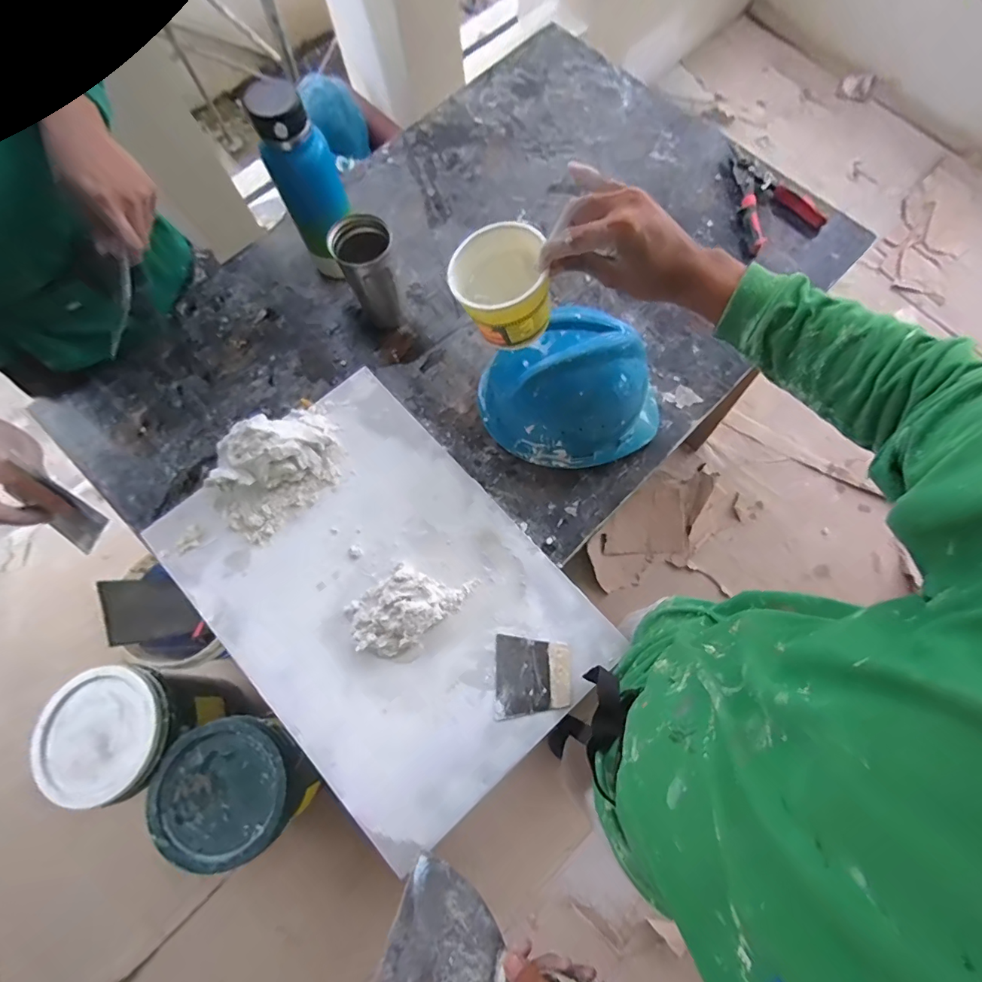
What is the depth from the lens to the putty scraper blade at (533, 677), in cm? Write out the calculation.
Edge pixels: (510, 634), (510, 719)
Real size parallel to the image plane ≈ 11.5 cm
Size in the image = 719 - 634 = 85 px
Focal length ≈ 470 px
Depth = focal length * real size / size in the image = 470 * 11.5 / 85 = 63.6 cm
